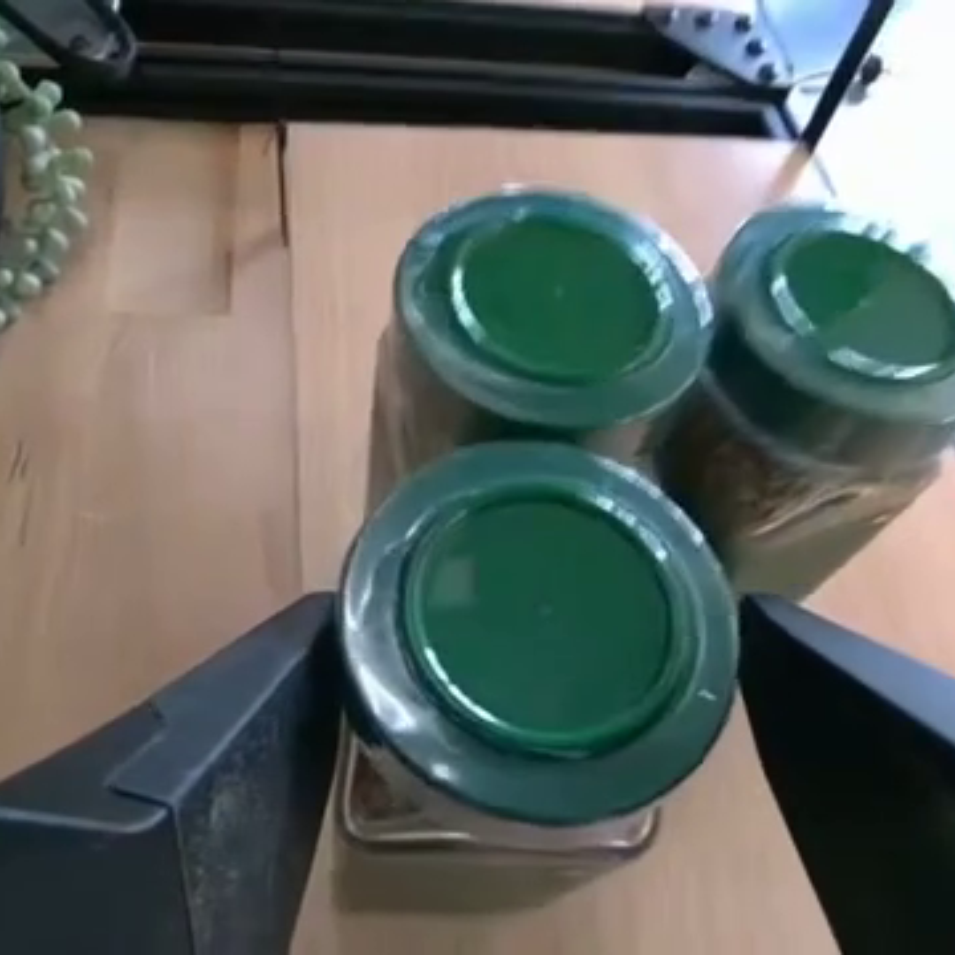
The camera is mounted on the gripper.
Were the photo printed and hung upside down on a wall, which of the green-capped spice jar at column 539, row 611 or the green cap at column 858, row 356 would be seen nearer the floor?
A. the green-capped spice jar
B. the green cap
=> B. the green cap
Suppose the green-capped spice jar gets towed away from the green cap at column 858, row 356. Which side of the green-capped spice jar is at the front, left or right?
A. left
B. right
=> A. left
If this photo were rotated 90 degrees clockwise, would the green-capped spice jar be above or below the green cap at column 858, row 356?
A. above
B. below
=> A. above
